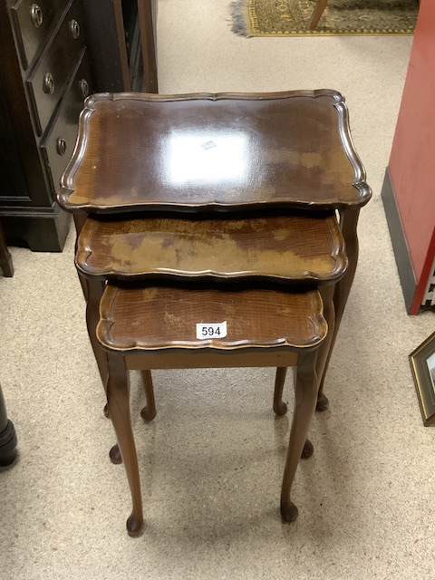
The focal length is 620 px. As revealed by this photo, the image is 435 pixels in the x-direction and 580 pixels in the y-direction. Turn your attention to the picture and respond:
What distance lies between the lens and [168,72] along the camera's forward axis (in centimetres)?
293

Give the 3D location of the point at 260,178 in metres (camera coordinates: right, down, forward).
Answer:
(0.08, -0.21, 1.16)

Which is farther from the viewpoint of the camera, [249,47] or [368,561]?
[249,47]

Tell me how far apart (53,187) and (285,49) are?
1.76 metres

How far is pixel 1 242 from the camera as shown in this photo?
1.80 m

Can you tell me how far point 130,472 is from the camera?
3.89 ft

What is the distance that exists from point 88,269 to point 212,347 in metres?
0.25

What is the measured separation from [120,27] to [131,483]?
1.64 m

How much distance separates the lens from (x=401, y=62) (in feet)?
9.78

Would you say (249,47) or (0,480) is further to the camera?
(249,47)

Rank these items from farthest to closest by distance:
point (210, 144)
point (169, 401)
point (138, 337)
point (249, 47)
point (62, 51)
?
point (249, 47) → point (62, 51) → point (169, 401) → point (210, 144) → point (138, 337)

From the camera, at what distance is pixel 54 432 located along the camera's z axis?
1476 mm

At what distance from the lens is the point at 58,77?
1883 mm

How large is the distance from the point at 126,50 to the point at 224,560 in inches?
75.5

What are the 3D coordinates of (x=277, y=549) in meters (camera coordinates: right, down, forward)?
(0.12, 0.53, 1.27)

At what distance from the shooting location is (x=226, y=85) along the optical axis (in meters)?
2.85

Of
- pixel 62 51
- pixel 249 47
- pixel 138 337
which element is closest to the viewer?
pixel 138 337

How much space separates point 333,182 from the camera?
115cm

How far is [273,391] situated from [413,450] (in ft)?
1.18

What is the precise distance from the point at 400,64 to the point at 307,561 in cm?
247

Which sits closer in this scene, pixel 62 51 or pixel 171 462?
pixel 171 462

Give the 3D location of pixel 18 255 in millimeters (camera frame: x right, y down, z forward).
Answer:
(-632, -111, 1975)

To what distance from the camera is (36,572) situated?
48.4 inches
